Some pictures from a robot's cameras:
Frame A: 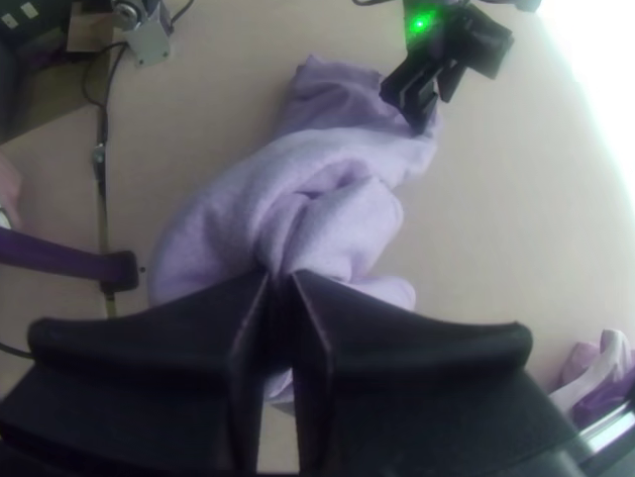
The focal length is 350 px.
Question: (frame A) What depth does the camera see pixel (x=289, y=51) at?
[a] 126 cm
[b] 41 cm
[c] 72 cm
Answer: b

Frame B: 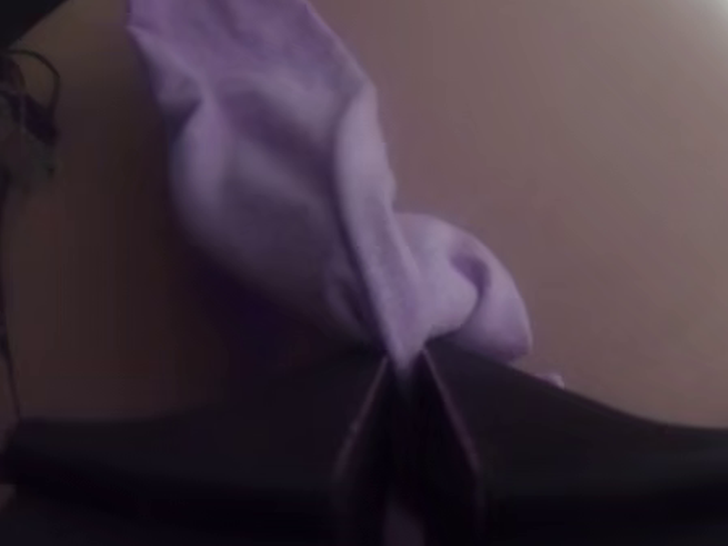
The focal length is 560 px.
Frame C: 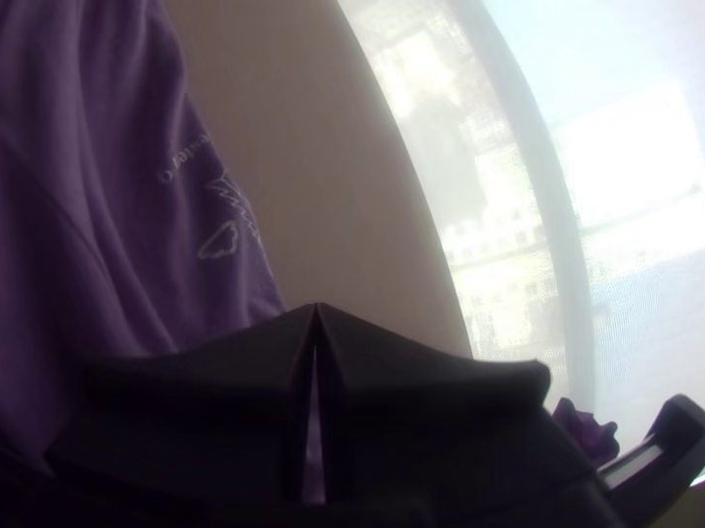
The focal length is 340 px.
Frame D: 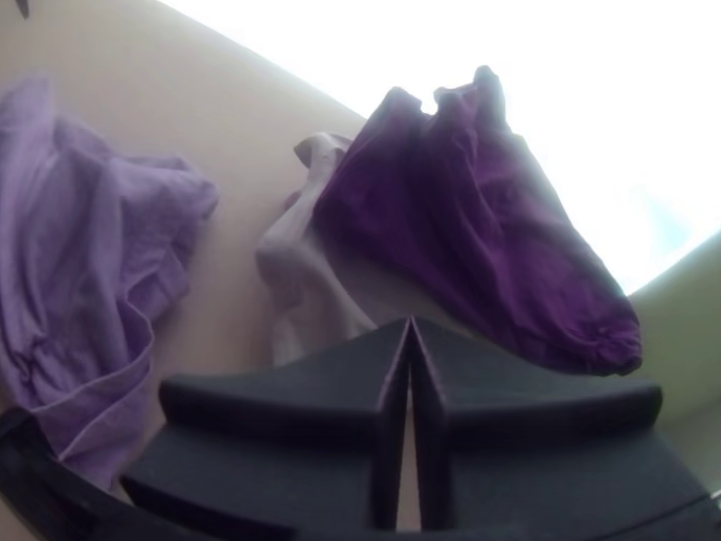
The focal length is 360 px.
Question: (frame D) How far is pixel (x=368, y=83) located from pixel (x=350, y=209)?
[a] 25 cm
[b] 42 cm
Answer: b

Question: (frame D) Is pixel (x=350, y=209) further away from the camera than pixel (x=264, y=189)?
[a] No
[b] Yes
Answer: a

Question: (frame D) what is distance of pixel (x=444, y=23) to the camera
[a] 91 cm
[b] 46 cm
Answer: b

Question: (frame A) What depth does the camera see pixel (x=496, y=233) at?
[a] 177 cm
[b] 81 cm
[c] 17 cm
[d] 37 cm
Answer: d

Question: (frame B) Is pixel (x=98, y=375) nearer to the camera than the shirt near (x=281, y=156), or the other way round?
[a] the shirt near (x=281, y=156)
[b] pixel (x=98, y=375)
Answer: a

